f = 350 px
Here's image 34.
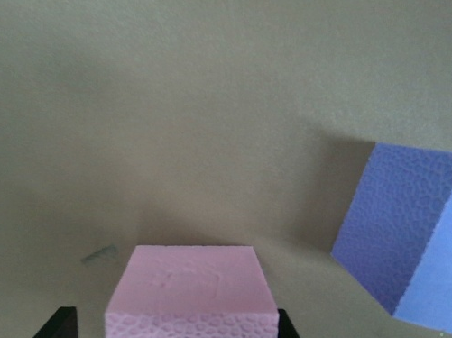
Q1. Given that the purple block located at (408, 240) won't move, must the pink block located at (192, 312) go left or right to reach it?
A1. right

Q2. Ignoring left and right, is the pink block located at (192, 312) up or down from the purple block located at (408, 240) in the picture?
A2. down

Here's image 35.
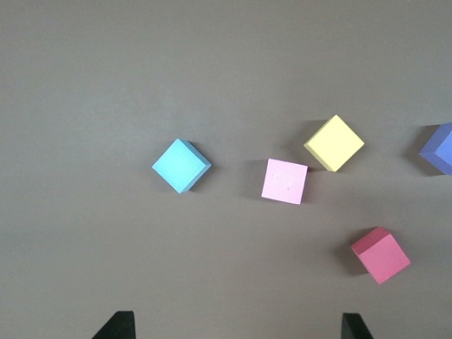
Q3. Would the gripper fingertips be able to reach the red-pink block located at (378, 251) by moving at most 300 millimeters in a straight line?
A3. No

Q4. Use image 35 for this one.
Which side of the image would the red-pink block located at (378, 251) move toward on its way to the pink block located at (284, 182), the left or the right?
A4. left

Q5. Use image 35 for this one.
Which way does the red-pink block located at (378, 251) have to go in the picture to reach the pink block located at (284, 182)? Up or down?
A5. up

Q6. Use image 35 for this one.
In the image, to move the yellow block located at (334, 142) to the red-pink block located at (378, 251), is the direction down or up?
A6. down

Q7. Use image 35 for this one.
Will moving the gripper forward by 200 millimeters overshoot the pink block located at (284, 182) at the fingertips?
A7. No

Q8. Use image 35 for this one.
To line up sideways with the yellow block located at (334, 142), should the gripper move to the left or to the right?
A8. right

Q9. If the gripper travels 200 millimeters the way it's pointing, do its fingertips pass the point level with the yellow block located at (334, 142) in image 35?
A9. No

